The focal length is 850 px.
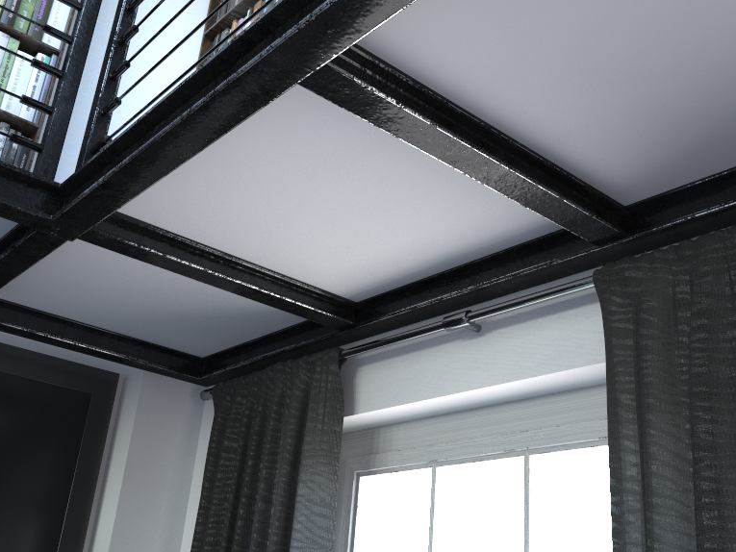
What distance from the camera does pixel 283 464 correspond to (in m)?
2.37

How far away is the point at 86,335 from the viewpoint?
2.82 m

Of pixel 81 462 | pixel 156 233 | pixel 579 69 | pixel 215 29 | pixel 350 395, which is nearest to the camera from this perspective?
pixel 579 69

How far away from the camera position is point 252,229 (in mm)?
2037

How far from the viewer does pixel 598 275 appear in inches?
69.2

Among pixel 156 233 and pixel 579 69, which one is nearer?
pixel 579 69

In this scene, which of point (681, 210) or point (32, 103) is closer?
point (681, 210)

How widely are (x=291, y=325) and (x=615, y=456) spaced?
50.2 inches

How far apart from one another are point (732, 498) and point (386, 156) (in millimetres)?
867

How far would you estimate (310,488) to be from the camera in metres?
2.28

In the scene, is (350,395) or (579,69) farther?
(350,395)

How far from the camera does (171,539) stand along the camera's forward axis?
2.90m

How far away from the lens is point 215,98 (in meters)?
1.40

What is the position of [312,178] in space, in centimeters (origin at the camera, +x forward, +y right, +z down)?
(178, -12, -20)

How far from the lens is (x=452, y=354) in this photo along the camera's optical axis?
2.17m

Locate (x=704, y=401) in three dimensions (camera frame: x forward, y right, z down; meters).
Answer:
(1.47, 0.58, 0.22)

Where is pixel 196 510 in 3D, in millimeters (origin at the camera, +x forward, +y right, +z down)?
(2909, -579, 792)

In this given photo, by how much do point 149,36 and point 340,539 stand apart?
81.6 inches

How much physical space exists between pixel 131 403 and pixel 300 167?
5.11ft

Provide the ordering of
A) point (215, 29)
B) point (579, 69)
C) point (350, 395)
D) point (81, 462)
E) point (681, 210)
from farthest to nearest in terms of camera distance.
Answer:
1. point (215, 29)
2. point (81, 462)
3. point (350, 395)
4. point (681, 210)
5. point (579, 69)

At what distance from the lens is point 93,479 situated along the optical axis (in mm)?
2891

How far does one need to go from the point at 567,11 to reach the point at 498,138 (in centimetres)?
34

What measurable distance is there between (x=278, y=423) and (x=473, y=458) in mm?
625
